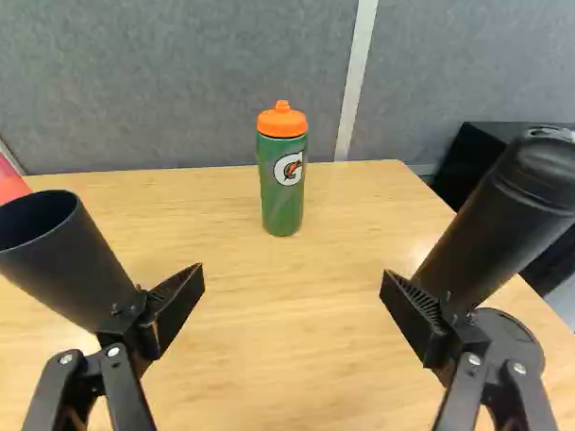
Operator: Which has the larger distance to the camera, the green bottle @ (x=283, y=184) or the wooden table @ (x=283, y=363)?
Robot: The green bottle is the more distant one.
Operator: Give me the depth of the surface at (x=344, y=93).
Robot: Estimated at 0.566 m.
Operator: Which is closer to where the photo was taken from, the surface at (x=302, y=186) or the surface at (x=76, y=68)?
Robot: The surface at (x=302, y=186) is nearer the lens.
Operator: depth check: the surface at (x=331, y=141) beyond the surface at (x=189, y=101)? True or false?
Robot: true
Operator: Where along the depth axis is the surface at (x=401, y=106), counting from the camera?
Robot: About 0.601 m from the camera.
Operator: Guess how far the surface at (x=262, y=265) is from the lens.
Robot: It's about 0.370 m away.
